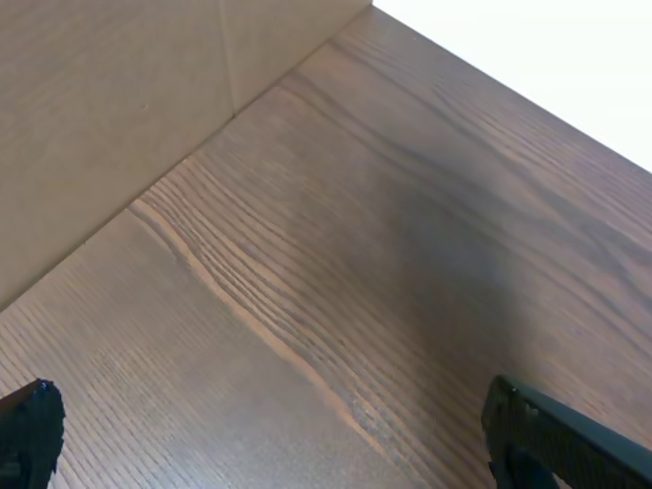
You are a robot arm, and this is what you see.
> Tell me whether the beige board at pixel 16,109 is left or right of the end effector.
left
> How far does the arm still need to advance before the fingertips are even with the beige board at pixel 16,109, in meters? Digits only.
0.19
